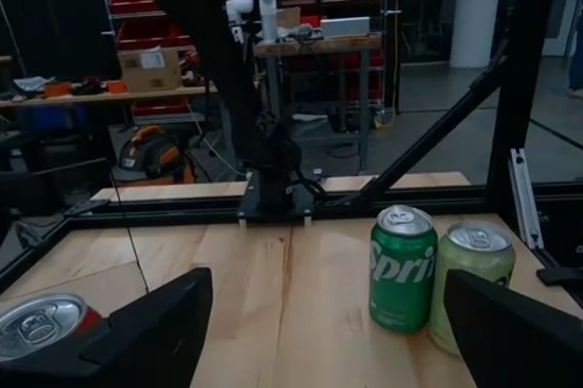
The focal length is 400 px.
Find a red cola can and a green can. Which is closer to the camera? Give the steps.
Red cola can: pixel (50, 316), depth ≈ 22.2 cm
Green can: pixel (404, 239), depth ≈ 36.5 cm
Depths: 22.2 < 36.5
Answer: red cola can
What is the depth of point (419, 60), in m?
5.342
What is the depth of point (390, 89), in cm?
383.2
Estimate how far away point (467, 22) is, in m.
4.942
